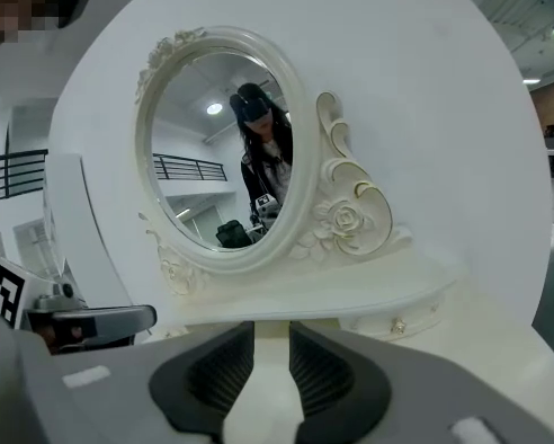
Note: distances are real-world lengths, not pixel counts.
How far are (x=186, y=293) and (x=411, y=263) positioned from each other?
611 millimetres

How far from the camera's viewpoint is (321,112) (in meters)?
0.274

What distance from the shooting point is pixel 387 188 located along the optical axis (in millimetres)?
280

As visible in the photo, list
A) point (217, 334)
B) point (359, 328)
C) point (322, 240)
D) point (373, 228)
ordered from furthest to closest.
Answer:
point (322, 240) > point (373, 228) > point (359, 328) > point (217, 334)

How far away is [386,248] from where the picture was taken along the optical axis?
0.955 ft

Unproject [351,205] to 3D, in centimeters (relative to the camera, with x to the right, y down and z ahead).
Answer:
(13.4, -3.0, 29.1)

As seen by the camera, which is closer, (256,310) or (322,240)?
(256,310)

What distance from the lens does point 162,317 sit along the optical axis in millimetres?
402

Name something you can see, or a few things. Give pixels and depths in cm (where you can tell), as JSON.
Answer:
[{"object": "oval mirror", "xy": [221, 154]}, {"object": "small knob", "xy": [401, 323], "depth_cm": 19.0}, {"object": "low raised shelf", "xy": [362, 290], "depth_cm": 24.3}]

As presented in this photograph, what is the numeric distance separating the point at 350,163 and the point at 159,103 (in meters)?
0.572

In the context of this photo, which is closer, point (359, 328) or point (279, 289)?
point (359, 328)

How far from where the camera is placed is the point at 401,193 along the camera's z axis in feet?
0.901

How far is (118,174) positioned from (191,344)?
81.9 cm

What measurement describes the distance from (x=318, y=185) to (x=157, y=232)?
1.558ft

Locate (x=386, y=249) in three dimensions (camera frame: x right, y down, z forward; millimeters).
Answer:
(211, 49, 292)

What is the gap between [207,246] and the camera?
0.445 m

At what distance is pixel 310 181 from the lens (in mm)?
304

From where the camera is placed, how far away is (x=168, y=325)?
0.370 m
